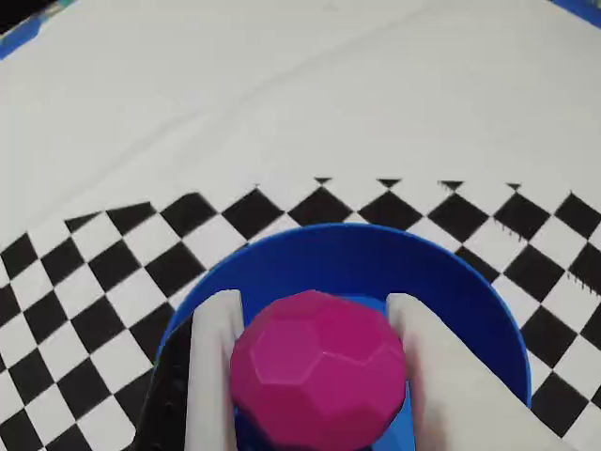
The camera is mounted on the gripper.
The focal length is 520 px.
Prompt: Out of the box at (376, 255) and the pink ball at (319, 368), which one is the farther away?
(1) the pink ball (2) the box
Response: (2)

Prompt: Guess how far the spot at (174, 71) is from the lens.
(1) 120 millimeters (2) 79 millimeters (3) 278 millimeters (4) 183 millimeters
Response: (3)

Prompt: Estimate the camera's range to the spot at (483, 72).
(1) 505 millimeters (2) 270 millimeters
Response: (2)

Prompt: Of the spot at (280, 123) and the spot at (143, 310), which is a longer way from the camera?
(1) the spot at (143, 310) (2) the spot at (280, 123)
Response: (2)

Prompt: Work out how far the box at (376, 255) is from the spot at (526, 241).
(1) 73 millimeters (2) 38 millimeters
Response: (1)

